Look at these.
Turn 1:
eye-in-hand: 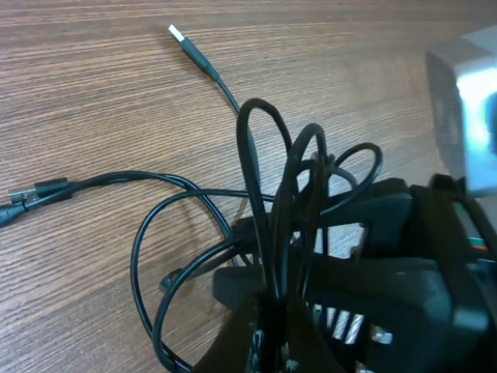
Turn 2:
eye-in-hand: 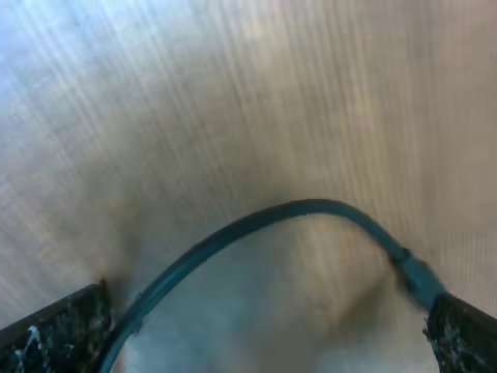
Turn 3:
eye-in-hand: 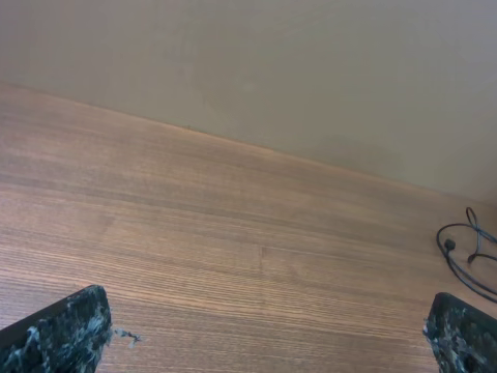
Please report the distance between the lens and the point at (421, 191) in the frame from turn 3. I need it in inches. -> It's roughly 25.6 in from the lens.
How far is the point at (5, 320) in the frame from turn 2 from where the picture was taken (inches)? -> That's 4.0 in.
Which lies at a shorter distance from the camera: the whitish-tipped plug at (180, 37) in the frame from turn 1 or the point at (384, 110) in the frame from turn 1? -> The whitish-tipped plug at (180, 37) in the frame from turn 1 is the nearer one.
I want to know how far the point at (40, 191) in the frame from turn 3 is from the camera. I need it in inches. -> Estimated at 14.4 in.
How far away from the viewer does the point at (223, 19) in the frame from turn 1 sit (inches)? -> Its depth is about 11.3 in.
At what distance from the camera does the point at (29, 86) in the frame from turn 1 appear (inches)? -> It's 8.3 in away.
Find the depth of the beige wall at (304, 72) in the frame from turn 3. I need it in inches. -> Its depth is about 21.9 in.
